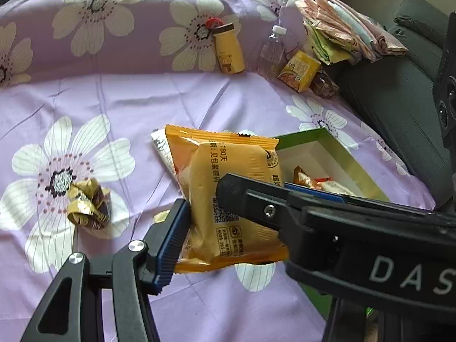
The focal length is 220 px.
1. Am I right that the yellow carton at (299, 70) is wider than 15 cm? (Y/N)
N
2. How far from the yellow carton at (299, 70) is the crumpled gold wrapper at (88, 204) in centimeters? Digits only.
64
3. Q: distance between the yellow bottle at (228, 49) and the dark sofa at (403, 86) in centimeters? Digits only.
68
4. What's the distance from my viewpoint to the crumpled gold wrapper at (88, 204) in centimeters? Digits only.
19
